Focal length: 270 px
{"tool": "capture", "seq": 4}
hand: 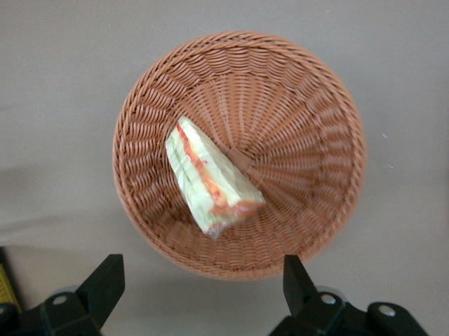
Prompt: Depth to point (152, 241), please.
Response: approximately 342 millimeters

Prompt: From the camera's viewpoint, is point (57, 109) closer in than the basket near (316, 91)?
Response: no

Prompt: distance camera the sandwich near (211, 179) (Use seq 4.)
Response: approximately 267 millimeters

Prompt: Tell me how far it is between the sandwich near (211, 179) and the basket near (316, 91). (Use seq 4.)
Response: approximately 160 millimeters

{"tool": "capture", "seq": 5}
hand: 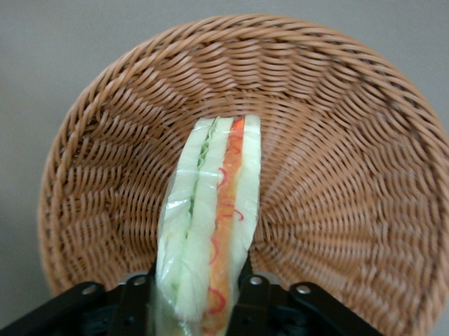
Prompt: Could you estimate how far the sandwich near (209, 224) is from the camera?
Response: approximately 132 millimeters

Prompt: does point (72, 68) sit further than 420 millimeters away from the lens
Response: no

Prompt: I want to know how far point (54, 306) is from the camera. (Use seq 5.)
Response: approximately 99 millimeters

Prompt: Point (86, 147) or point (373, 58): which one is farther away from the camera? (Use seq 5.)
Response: point (86, 147)

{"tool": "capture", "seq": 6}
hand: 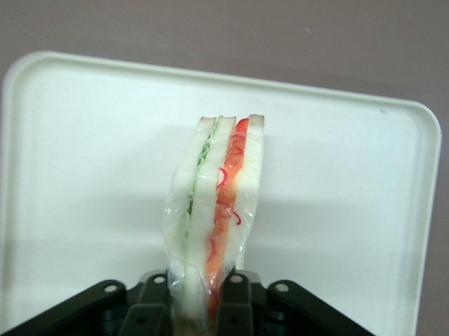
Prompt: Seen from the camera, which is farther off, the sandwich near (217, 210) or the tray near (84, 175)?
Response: the tray

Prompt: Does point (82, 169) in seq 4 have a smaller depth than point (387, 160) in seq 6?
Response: no

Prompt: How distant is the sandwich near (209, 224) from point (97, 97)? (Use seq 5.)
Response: approximately 116 millimeters

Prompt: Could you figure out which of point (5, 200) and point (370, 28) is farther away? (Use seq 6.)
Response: point (370, 28)

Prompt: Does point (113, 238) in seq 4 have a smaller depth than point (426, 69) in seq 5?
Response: no

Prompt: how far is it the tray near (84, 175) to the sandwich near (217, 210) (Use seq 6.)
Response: approximately 155 millimeters

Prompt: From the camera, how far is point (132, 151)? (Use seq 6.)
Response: approximately 233 millimeters

